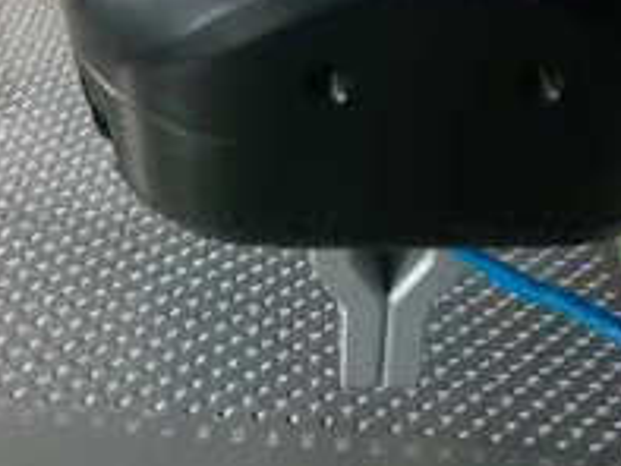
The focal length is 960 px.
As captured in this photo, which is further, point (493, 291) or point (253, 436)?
point (493, 291)

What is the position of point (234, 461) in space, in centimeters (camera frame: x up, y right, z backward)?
(-12.7, -4.2, -52.3)

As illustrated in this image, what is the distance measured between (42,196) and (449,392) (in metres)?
0.319

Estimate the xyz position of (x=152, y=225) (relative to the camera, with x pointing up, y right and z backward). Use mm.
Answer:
(5, -111, -676)

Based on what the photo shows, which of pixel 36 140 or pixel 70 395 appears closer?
pixel 70 395

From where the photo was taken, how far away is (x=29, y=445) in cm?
51.5

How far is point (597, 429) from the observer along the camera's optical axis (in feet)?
1.883

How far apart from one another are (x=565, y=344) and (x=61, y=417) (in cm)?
32.5

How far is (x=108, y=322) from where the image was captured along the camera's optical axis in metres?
0.596

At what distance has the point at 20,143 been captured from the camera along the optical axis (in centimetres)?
73.3

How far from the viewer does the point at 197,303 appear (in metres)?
0.619

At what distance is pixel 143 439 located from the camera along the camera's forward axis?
52.8cm

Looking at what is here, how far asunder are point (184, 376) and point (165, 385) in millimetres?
14

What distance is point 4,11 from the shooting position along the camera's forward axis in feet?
2.917

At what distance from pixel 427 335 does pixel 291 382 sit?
0.335 ft

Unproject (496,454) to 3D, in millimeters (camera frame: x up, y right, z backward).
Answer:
(-129, 108, -548)

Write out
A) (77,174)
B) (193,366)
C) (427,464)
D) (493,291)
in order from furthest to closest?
1. (77,174)
2. (493,291)
3. (193,366)
4. (427,464)

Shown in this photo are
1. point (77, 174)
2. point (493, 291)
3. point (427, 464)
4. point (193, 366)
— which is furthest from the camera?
point (77, 174)

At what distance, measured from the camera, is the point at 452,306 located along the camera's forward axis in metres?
0.646

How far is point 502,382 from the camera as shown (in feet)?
1.953

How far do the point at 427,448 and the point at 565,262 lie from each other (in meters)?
0.218

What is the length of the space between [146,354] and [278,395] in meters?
0.085

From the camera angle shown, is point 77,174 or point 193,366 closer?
point 193,366
